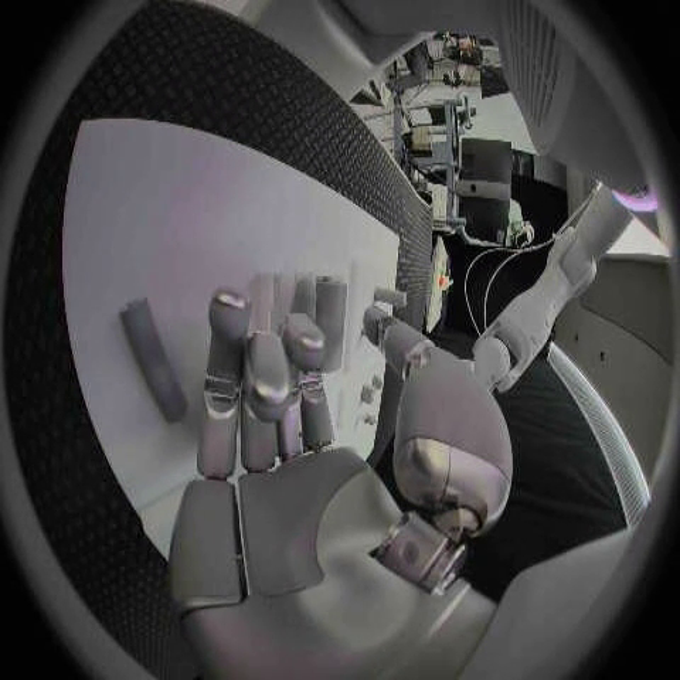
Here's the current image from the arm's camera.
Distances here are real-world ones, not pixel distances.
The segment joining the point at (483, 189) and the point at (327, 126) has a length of one hundred nineteen centimetres.
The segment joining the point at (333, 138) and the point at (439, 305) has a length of one hundred seventy-seven centimetres.
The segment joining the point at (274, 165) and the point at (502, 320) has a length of forty-seven centimetres.
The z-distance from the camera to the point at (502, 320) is thirty-three centimetres.
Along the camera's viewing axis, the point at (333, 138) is fourteen centimetres out.
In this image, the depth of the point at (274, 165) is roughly ten centimetres.
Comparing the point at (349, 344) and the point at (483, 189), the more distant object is the point at (483, 189).
